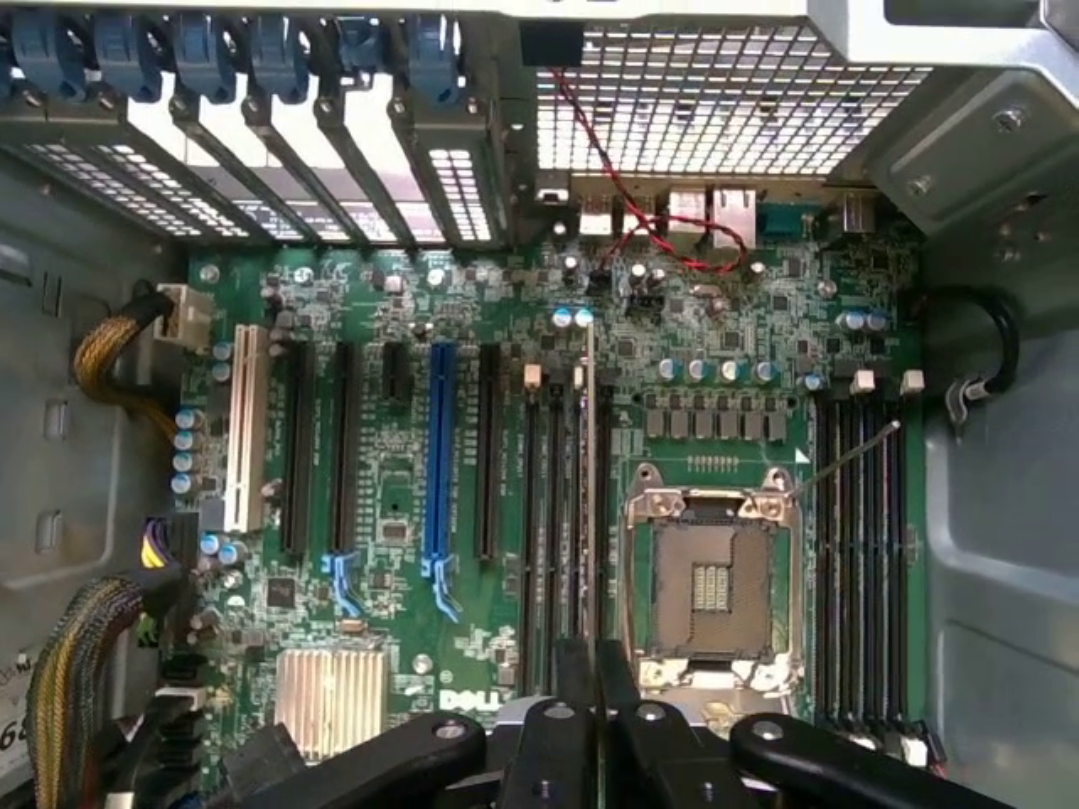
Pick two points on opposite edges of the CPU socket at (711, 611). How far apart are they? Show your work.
True size ≈ 8.8 cm
Endpoints: (711, 487), (711, 701)
Size in the image = 701 - 487 = 214 px
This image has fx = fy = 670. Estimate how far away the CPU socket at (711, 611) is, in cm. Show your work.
Depth = focal length * true size / size in the image = 670 * 8.8 / 214 = 27.6 cm
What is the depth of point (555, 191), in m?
0.267
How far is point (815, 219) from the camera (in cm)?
28.8
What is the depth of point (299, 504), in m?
0.282
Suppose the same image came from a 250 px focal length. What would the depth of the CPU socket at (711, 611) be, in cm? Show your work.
Depth = focal length * true size / size in the image = 250 * 8.8 / 214 = 10.3 cm
